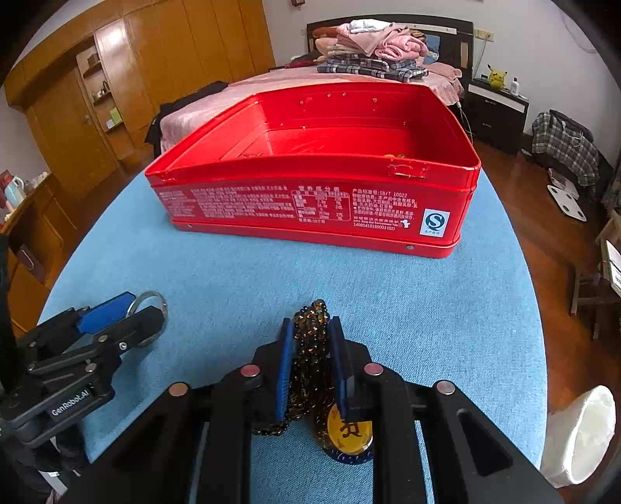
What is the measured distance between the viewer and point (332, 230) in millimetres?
150

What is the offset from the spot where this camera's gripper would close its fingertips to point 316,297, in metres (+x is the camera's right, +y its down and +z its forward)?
(0.002, -0.017, 0.010)

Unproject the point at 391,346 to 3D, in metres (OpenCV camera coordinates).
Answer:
(0.042, 0.043, 0.116)

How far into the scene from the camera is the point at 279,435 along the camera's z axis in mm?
94

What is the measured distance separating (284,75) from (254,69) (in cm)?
203.2

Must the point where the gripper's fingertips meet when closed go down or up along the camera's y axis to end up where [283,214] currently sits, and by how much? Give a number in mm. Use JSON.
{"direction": "up", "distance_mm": 69}

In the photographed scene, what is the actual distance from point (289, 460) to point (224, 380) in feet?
0.19

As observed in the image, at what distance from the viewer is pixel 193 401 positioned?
0.06 metres

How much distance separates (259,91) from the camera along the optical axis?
35.61 inches

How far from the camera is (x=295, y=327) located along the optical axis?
122 mm

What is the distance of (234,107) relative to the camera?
0.816 feet

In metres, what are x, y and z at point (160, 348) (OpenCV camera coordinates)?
(-0.101, 0.057, 0.131)

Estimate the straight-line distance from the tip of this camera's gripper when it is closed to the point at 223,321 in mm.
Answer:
56

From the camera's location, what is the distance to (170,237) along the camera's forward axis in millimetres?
203

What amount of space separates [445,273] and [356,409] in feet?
0.35

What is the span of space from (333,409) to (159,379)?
0.361ft

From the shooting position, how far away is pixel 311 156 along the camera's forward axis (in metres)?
0.11

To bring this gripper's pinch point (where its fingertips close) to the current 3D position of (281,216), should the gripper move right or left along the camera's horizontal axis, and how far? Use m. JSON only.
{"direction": "left", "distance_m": 0.020}

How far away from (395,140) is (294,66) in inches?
93.32

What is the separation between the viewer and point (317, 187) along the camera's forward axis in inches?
4.98

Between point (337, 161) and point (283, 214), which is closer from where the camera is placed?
point (337, 161)

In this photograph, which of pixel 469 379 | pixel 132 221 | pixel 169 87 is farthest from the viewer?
pixel 169 87

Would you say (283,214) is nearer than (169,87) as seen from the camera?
Yes

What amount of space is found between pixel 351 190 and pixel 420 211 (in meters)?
0.04

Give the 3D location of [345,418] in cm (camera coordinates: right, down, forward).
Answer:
(1.1, 5.0, 6.5)

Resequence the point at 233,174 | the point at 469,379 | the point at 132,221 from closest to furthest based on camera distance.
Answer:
the point at 469,379 < the point at 233,174 < the point at 132,221

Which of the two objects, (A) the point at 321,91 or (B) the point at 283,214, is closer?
(B) the point at 283,214
